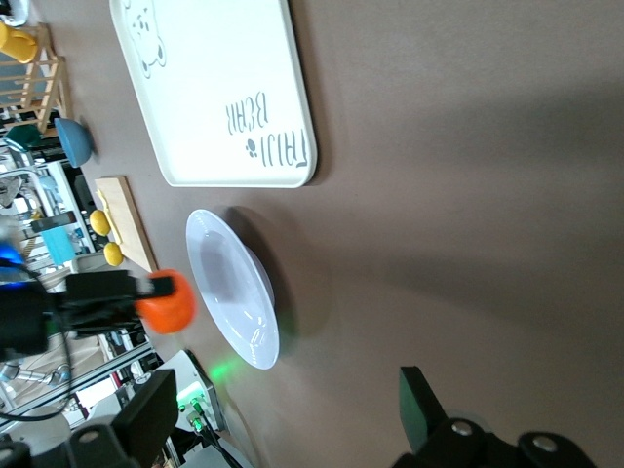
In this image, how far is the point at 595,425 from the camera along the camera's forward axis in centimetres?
20.4

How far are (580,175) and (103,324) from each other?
496 mm

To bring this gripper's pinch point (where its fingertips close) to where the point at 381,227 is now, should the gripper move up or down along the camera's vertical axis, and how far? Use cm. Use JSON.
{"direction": "up", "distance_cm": 6.6}

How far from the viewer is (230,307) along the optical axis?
0.546m

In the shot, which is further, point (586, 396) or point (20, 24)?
point (20, 24)

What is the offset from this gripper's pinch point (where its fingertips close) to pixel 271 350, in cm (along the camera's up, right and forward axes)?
(-7.6, -4.0, 28.0)

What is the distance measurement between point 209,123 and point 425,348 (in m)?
0.329

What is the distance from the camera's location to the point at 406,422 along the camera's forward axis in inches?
5.48

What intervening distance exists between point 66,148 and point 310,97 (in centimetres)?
99.9

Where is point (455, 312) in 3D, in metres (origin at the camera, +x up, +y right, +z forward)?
(-0.052, 0.095, 0.252)

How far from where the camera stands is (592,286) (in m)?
0.182

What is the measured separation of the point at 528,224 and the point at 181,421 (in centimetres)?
94.1

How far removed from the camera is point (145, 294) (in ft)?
1.502

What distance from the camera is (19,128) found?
105.1cm

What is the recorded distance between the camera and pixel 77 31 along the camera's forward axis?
0.753m

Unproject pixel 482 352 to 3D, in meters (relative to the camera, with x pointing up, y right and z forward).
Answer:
(-0.077, 0.110, 0.246)

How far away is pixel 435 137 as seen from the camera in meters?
0.220

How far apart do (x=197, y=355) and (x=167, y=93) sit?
0.636 metres

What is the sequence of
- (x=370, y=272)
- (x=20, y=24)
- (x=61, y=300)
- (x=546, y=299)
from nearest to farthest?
(x=546, y=299)
(x=370, y=272)
(x=61, y=300)
(x=20, y=24)

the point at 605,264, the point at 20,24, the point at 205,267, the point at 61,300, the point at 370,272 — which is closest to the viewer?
the point at 605,264

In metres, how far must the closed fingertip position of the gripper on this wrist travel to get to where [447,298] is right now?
0.136

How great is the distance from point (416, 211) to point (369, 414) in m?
0.239

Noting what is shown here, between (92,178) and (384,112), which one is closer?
(384,112)

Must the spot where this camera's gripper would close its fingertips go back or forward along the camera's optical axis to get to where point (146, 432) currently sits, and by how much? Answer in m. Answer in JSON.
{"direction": "back", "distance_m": 0.043}

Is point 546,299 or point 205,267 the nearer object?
point 546,299

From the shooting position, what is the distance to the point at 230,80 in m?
0.365

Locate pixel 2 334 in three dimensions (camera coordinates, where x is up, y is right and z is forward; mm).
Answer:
(-102, -318, 382)
